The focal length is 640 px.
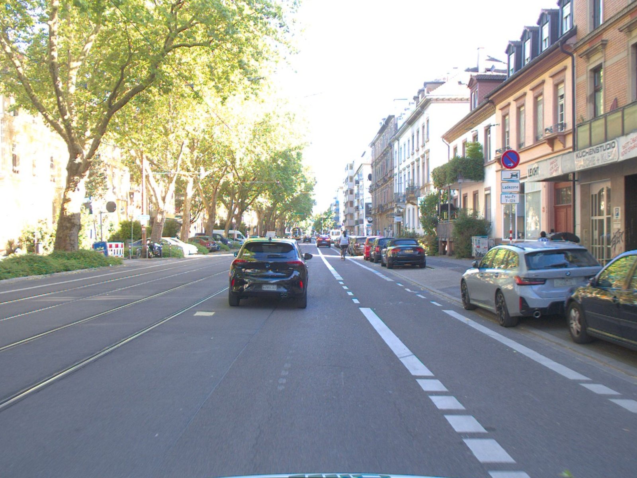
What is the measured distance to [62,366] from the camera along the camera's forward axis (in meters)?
7.17

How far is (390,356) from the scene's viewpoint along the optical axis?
26.9 feet

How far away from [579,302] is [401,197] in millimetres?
58912

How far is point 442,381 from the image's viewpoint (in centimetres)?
690

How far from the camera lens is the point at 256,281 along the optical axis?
13086mm

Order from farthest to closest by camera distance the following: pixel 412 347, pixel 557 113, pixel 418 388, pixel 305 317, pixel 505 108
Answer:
pixel 505 108 → pixel 557 113 → pixel 305 317 → pixel 412 347 → pixel 418 388

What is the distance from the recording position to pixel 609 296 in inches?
337

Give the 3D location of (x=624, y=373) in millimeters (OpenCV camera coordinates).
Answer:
(3601, 1503, 7658)

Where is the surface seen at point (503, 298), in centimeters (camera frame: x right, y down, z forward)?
(345, 105, 1206)

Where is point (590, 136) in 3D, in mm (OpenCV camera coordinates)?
(8470, -3047, 20194)

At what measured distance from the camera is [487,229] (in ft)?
118

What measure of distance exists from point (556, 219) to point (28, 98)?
30.0 m

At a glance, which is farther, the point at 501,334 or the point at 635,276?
the point at 501,334

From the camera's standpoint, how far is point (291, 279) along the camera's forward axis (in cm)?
1305

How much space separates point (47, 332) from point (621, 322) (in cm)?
821

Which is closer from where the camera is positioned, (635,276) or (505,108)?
(635,276)

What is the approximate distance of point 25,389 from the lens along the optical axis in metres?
6.13

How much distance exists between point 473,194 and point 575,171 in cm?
1979

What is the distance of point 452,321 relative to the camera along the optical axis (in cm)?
1212

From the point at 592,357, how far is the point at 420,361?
2540mm

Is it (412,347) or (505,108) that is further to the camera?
(505,108)

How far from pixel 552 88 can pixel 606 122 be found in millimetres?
8341

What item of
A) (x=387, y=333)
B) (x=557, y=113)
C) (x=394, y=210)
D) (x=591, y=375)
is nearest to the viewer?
(x=591, y=375)
